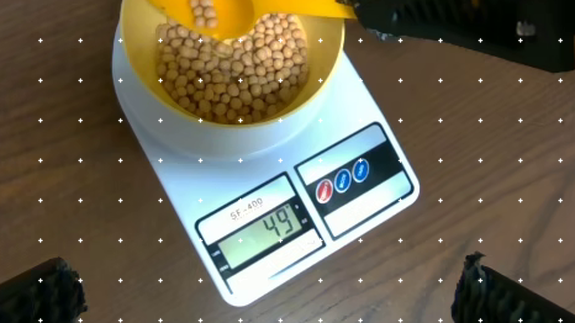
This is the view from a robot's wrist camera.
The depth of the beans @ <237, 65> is two hundred thirty-five millimetres.
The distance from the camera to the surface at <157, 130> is two hundred twenty-five millimetres.
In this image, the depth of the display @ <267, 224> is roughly two hundred fifty-six millimetres.
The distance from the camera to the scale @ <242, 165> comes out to two hundred fifty-four millimetres.
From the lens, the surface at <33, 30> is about two hundred seventy-four millimetres away.
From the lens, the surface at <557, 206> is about three hundred six millimetres away.
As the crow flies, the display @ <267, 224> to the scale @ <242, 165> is forty-one millimetres.
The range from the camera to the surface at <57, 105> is two hundred sixty-seven millimetres.
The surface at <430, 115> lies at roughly three hundred four millimetres from the camera.
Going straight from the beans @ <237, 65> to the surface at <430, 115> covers one hundred fifty-five millimetres.
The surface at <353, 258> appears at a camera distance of two hundred seventy-nine millimetres.
